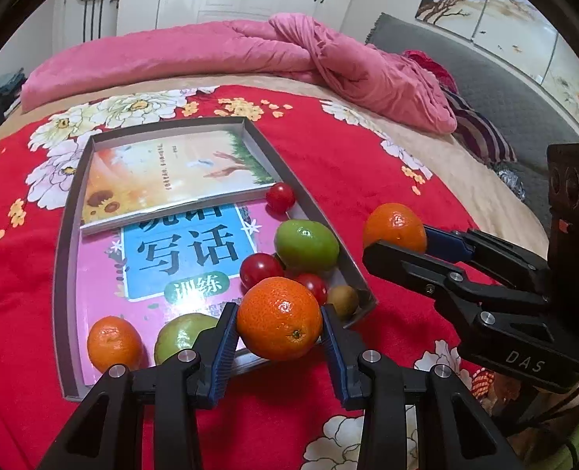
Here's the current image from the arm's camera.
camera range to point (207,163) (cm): 25
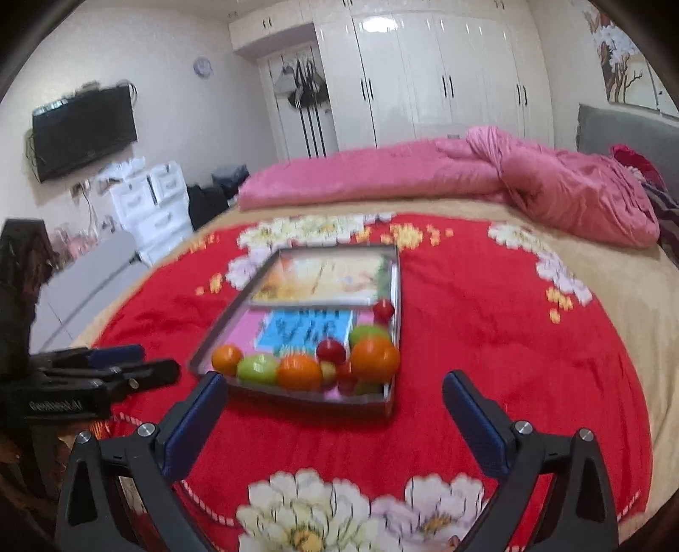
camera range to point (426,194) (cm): 71
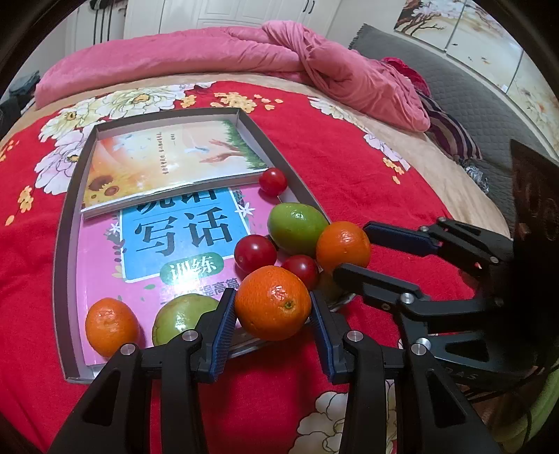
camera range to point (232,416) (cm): 11
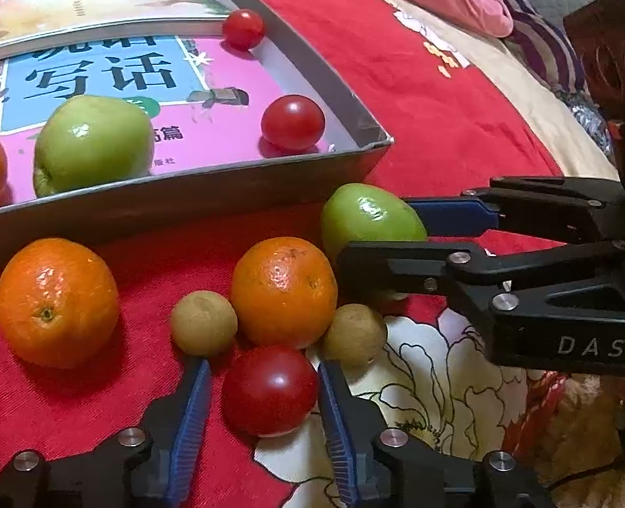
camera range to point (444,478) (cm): 6
